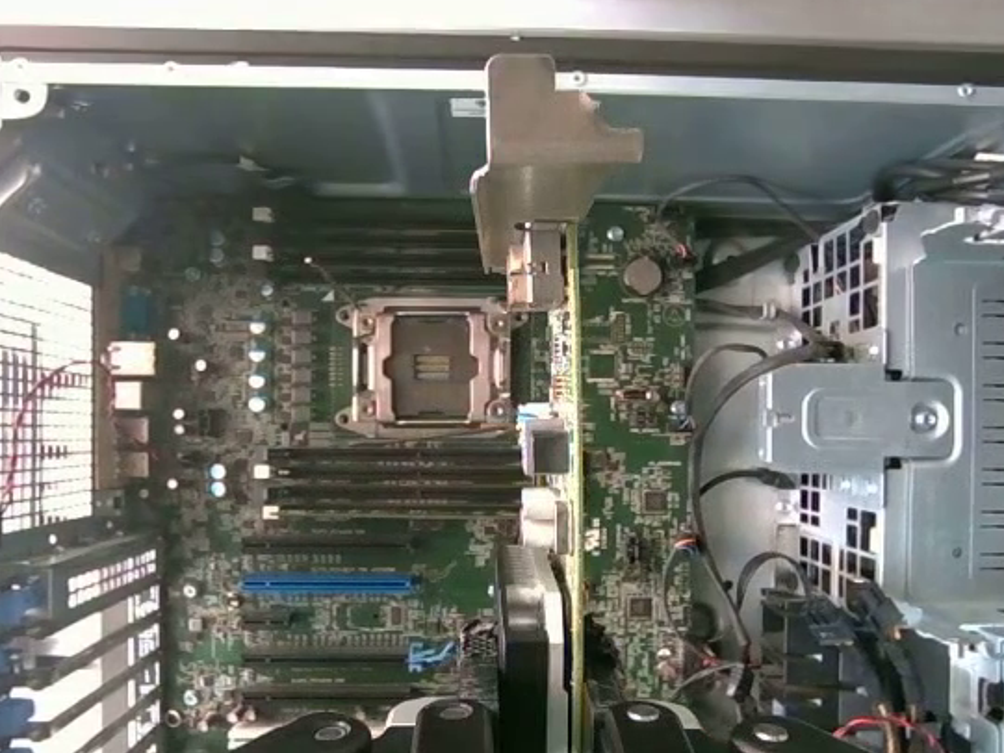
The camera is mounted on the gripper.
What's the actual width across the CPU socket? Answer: Around 8.3 cm across.
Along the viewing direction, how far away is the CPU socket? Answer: The depth is 39.3 cm.
